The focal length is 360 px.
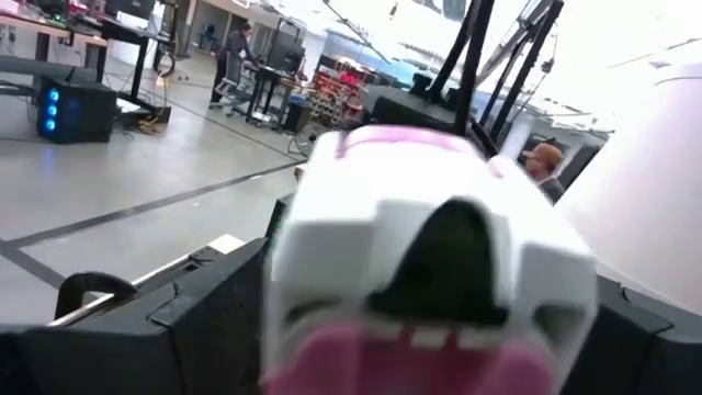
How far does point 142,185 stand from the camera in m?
2.826

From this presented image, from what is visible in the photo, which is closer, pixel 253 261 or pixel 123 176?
pixel 253 261

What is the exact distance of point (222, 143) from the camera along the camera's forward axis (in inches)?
185.85

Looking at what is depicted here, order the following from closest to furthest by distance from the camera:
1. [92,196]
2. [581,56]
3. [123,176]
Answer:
[92,196]
[123,176]
[581,56]

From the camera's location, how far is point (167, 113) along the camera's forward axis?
4.557 metres

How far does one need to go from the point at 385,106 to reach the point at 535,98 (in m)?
4.814

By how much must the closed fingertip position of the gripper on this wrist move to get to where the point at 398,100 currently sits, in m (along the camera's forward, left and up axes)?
(0.080, -0.014, 0.073)

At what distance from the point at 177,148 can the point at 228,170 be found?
0.631 m

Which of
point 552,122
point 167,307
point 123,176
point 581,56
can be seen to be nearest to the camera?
point 167,307

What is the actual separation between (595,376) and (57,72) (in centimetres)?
393.6

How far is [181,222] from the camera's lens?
2.531m

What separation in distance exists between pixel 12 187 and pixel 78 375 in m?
3.015

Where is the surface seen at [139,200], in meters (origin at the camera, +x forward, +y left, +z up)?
(2.616, 1.584, 0.001)

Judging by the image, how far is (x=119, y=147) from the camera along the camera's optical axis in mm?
3326

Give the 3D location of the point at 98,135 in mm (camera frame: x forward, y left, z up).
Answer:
(3197, 2321, 590)

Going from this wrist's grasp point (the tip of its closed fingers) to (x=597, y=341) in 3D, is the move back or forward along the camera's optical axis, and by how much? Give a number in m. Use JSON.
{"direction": "back", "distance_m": 0.040}

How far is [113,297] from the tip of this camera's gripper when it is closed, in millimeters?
592

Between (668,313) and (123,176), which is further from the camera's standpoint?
(123,176)

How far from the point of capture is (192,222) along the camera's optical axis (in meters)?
2.586

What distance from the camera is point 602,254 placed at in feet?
1.059

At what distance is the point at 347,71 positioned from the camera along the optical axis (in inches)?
200.54

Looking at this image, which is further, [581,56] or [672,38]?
[581,56]

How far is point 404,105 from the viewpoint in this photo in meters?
0.184

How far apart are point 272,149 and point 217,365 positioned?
207.35 inches

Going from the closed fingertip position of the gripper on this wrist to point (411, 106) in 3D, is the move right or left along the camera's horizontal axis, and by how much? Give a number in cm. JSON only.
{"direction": "right", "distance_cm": 2.1}

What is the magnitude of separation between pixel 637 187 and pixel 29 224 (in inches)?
103.07

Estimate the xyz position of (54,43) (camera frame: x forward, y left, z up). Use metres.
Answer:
(3.167, 2.695, 1.416)
